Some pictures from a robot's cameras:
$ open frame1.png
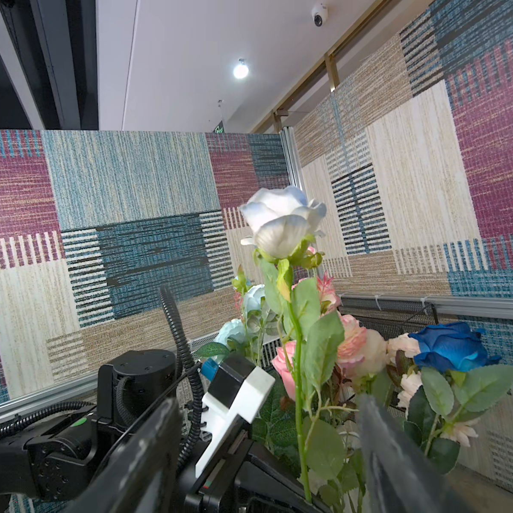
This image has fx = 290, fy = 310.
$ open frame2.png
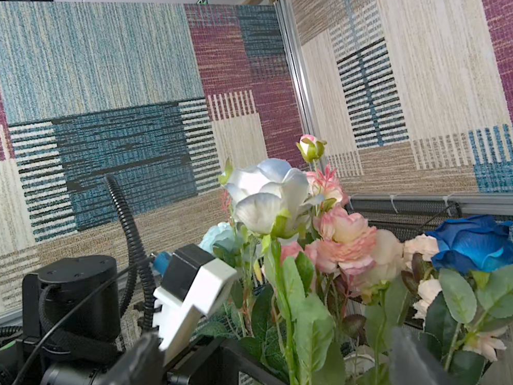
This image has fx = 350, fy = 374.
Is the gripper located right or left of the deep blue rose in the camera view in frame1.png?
left
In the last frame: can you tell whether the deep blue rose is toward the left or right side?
right
